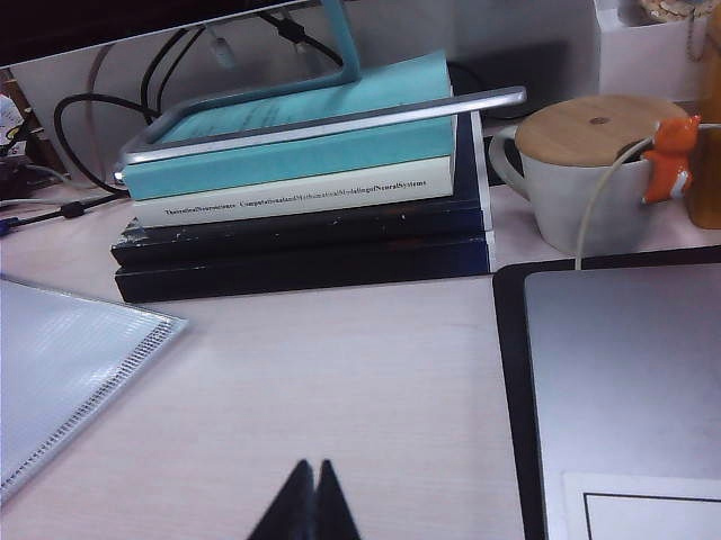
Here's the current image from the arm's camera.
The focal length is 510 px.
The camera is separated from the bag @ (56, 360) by 14.5 inches.
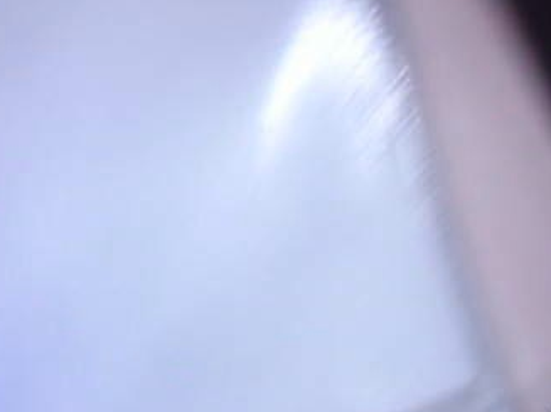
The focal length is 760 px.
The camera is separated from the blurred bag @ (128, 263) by 10.9 inches.
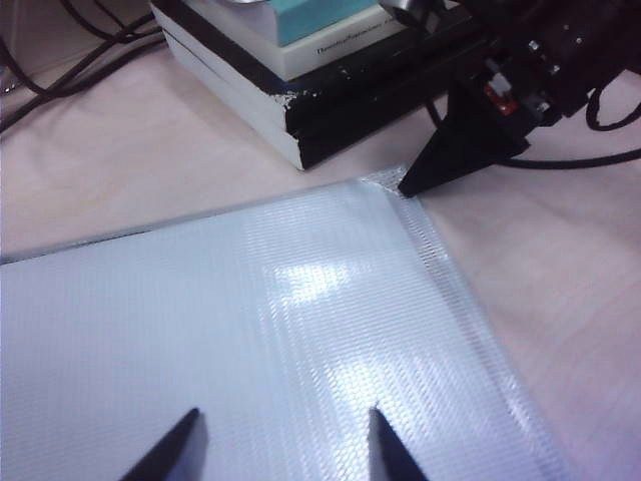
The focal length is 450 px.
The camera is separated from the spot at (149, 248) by 11.4 inches.
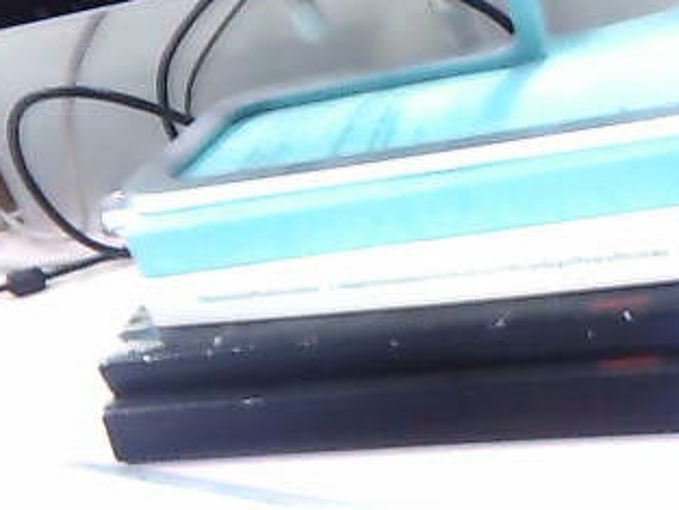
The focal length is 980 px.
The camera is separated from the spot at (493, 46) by 20.3 inches.
